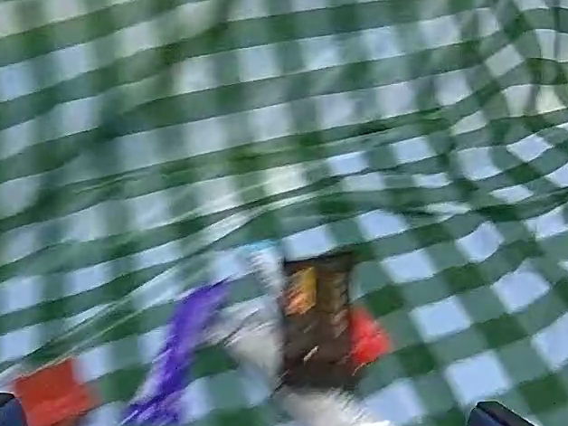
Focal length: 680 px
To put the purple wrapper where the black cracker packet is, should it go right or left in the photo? right
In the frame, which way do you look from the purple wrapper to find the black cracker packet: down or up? up
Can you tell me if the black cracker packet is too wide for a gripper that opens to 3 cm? yes
